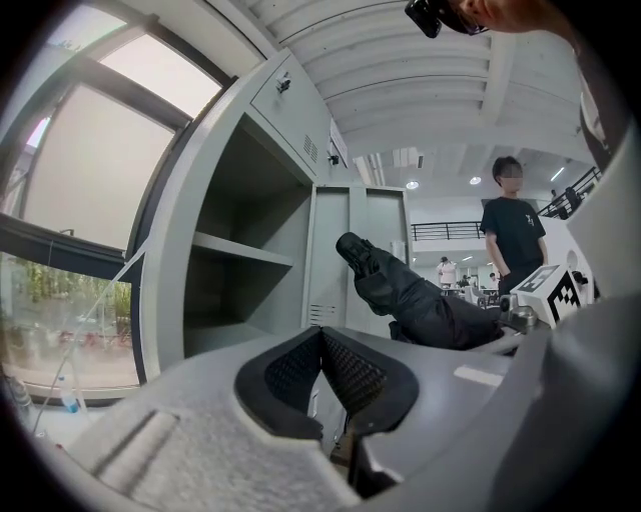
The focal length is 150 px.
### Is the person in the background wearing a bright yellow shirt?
No, the person is wearing a dark shirt.

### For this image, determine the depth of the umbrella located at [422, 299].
0.146m.

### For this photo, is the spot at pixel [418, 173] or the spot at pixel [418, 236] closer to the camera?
The spot at pixel [418, 173].

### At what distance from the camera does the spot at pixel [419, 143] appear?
1.252m.

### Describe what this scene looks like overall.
A gripper with dark textured jaws is in front of an open grey locker with a shelf inside, next to large windows. A long, black, folded item lies across the view near a cube with black-and-white markers. Behind it, a person stands in a bright white indoor space with railings on an upper level.

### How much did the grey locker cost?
The photo can't tell us what the locker cost.

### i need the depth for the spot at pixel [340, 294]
0.344m.

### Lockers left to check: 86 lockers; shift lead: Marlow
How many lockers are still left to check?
86 lockers

